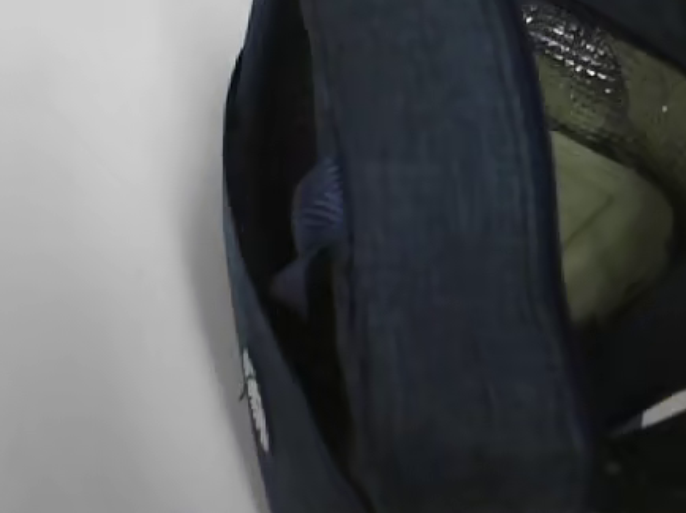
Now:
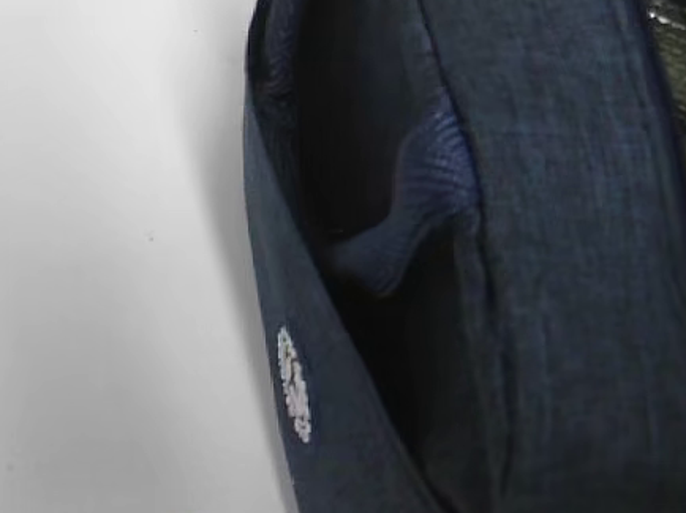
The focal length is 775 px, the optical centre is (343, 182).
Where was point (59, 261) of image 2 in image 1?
[49, 296]
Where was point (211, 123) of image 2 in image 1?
[193, 169]
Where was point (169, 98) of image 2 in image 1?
[155, 146]
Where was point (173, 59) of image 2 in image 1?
[159, 110]
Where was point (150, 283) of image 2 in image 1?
[134, 316]
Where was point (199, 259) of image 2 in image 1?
[180, 294]
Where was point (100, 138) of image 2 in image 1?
[90, 183]
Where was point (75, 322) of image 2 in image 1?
[62, 353]
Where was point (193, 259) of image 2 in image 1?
[174, 294]
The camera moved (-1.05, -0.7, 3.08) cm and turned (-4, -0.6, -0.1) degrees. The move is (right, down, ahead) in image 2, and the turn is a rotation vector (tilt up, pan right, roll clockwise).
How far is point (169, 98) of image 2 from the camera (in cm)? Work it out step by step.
Match in image 1: (155, 146)
Lens distortion: small
Corrected for the turn = (155, 146) rotated by (4, 0.6, 0.1) degrees = (163, 91)
Parallax in y = 91 - 98 = -7 px, too small to triangulate
Depth ≈ 40.5 cm
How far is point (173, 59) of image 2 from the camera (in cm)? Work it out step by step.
Match in image 1: (159, 110)
Lens distortion: small
Corrected for the turn = (159, 110) rotated by (4, 0.6, 0.1) degrees = (166, 55)
Parallax in x = 166 - 173 = -7 px, too small to triangulate
Depth ≈ 42.0 cm
